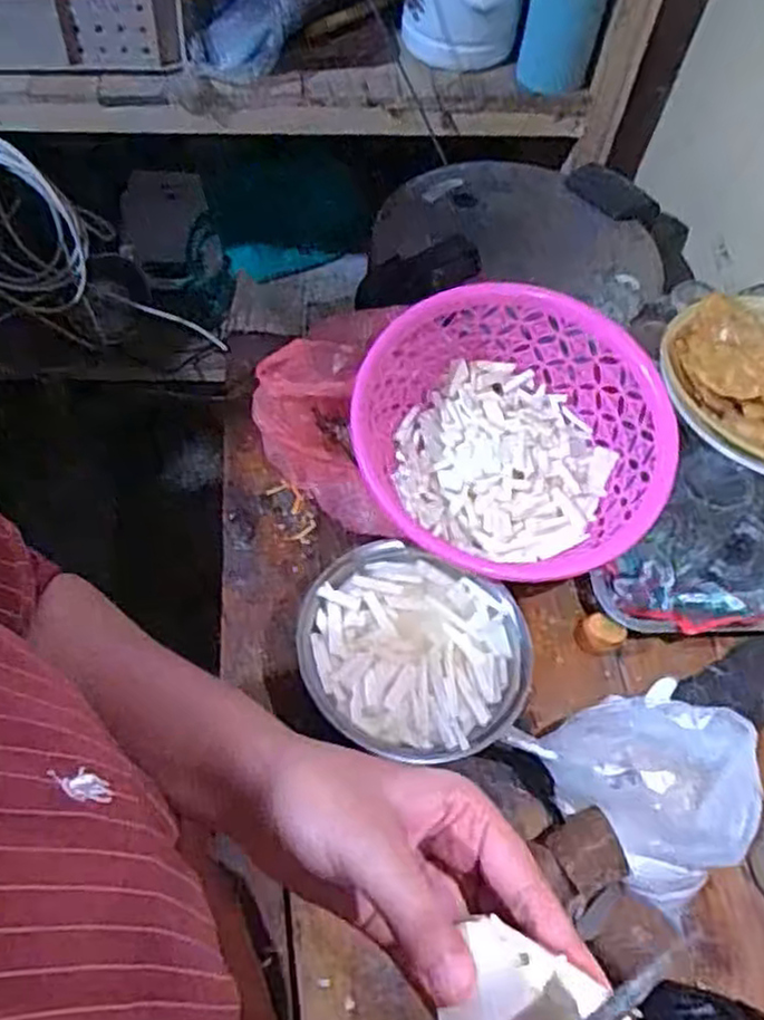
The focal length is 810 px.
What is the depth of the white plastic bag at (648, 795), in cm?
58.3
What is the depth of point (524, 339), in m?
0.643
